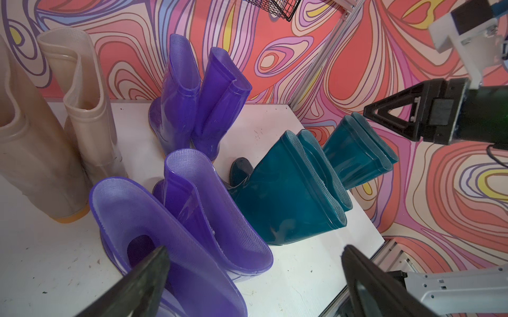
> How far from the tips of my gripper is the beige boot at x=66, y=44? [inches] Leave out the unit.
13.5
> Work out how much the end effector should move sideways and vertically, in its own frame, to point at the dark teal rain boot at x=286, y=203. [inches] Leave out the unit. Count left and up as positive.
(-2.1, -4.5)
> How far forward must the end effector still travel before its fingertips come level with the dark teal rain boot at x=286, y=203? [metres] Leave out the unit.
0.171
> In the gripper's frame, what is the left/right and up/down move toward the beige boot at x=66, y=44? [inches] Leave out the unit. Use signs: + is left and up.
(9.8, 4.2)
